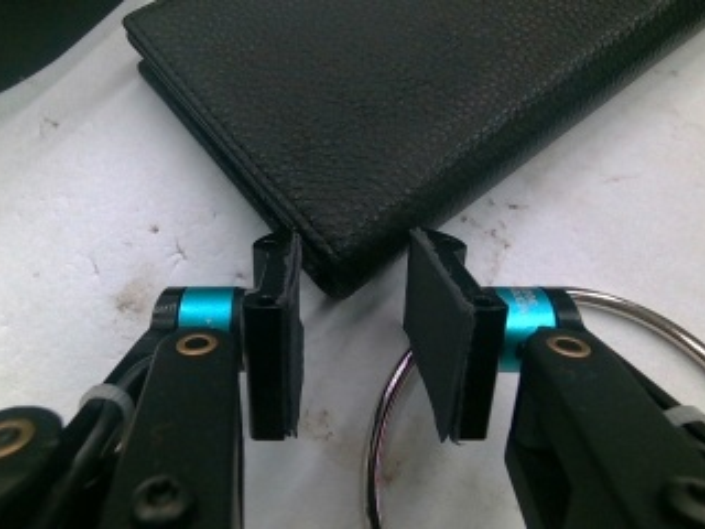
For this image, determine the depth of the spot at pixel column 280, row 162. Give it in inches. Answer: The camera is 3.9 inches from the spot at pixel column 280, row 162.
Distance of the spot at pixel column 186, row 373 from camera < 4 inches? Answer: yes
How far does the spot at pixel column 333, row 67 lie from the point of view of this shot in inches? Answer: About 4.3 inches.
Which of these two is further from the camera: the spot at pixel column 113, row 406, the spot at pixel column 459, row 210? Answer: The spot at pixel column 459, row 210 is further.
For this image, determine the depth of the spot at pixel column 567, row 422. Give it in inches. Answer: I'd estimate 2.3 inches.
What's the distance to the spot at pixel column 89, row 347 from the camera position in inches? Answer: Its depth is about 4.2 inches.
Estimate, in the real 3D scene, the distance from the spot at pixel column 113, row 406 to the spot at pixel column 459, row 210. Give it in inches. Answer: About 3.6 inches apart.
